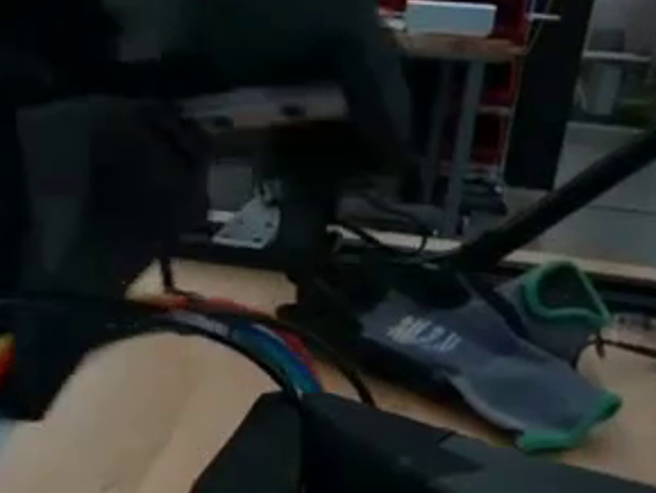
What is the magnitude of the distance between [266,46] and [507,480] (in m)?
0.14

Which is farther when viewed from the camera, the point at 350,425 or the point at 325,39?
the point at 325,39

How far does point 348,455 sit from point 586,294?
0.47 m

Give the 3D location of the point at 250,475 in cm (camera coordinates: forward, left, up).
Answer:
(7.4, 0.8, -2.4)

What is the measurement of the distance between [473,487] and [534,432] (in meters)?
0.39

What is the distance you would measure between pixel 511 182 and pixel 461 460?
4.18 meters

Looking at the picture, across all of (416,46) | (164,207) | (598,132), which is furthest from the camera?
(598,132)

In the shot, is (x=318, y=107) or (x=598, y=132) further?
(x=598, y=132)

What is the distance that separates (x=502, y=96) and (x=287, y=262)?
3.18 metres

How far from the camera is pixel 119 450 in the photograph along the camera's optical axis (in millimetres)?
375

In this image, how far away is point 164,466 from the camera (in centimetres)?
36.7

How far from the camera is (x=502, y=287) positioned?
529 mm

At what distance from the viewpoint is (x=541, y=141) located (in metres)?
4.08

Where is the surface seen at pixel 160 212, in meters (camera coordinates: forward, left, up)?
(0.210, 0.049, 0.010)

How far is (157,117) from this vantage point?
194mm

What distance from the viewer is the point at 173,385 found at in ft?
1.48

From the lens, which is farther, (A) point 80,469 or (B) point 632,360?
(B) point 632,360

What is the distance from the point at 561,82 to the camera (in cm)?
402.5

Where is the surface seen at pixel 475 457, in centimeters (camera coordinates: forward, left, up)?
(7.3, -1.4, -2.1)

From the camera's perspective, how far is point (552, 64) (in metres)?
4.01

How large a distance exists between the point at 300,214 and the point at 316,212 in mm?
18

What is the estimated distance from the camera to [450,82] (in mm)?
2962

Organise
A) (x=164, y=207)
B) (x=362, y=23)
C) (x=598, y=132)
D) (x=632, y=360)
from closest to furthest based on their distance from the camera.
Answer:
(x=362, y=23) < (x=164, y=207) < (x=632, y=360) < (x=598, y=132)
